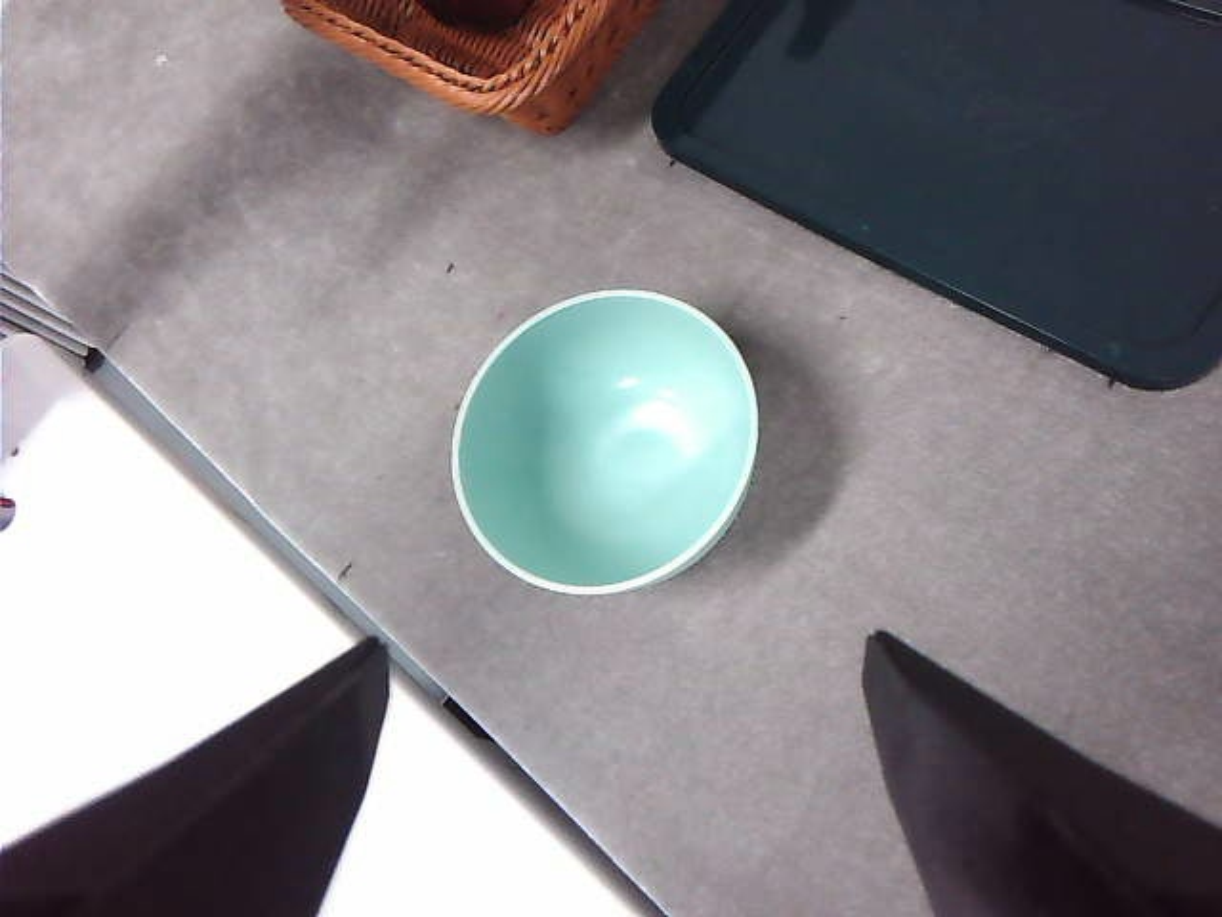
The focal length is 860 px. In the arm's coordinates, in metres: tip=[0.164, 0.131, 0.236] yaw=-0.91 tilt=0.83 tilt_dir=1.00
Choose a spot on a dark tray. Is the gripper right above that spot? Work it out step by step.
Dark tray: at (1012, 151)
Going straight down, the gripper lands at: (826, 759)
Gap right in the picture ~ 0.098 m
Gap up in the picture ~ 0.237 m
Picture right, in the arm's axes = (cos(yaw), sin(yaw)) = (cos(-0.91), sin(-0.91)) = (0.614, -0.790)
Picture up, in the arm's axes = (-sin(yaw), cos(yaw)) = (0.790, 0.614)
Move = gap right * picture right + gap up * picture up = 0.098 * (0.614, -0.790) + 0.237 * (0.790, 0.614) = (0.247, 0.068) m
New position = tip + move = (0.164, 0.131) + (0.247, 0.068) = (0.411, 0.199) m
Length of the move = sqrt(0.247**2 + 0.068**2) = 0.256 m
Lined up (within 0.02 m)? 0.256 >= 0.02, so no
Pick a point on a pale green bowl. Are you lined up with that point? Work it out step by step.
Pale green bowl: at (608, 425)
Going straight down, the gripper lands at: (826, 759)
Gap right in the picture ~ -0.081 m
Gap up in the picture ~ 0.139 m
Picture right, in the arm's axes = (cos(yaw), sin(yaw)) = (cos(-0.91), sin(-0.91)) = (0.614, -0.790)
Picture up, in the arm's axes = (-sin(yaw), cos(yaw)) = (0.790, 0.614)
Move = gap right * picture right + gap up * picture up = -0.081 * (0.614, -0.790) + 0.139 * (0.790, 0.614) = (0.060, 0.149) m
New position = tip + move = (0.164, 0.131) + (0.060, 0.149) = (0.224, 0.280) m
Length of the move = sqrt(0.060**2 + 0.149**2) = 0.161 m
Lined up (within 0.02 m)? 0.161 >= 0.02, so no
